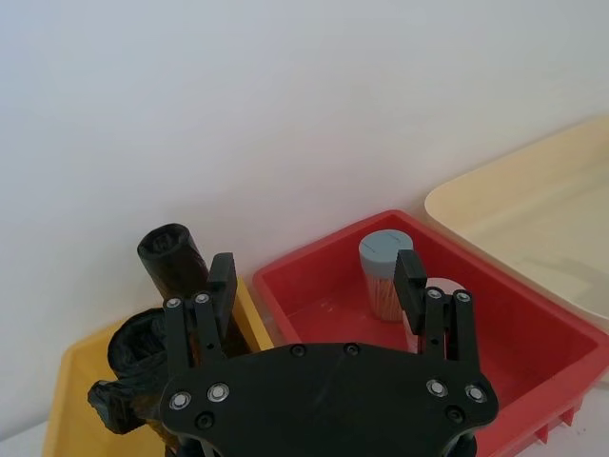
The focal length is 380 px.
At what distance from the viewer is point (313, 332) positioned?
394mm

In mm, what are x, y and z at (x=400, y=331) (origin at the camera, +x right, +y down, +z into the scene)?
(96, 101, 372)

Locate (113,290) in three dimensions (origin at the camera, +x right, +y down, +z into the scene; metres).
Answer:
(-0.185, 0.059, 0.362)

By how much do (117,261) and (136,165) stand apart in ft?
0.315

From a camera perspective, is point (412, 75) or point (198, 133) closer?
point (198, 133)

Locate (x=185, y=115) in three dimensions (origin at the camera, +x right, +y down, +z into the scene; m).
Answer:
(-0.100, -0.097, 0.316)

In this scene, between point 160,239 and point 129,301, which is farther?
point 129,301

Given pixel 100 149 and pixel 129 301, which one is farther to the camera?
pixel 129 301

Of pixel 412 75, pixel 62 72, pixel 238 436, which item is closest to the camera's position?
pixel 238 436

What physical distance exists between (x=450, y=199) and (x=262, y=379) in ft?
1.280

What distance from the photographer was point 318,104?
0.352m

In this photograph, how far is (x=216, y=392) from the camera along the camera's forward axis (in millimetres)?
106

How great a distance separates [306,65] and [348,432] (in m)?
0.310

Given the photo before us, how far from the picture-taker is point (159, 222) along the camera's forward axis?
349 millimetres

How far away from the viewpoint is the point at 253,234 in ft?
1.273

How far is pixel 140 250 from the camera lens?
0.283 meters

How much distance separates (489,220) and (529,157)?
9.5 centimetres

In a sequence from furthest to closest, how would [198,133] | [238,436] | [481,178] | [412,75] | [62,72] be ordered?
1. [481,178]
2. [412,75]
3. [198,133]
4. [62,72]
5. [238,436]

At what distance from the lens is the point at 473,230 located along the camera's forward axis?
18.20 inches

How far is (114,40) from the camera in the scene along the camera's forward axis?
27.5 centimetres

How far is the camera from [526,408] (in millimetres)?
217

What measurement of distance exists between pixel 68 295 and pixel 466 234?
43.9cm

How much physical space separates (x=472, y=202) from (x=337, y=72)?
0.234m
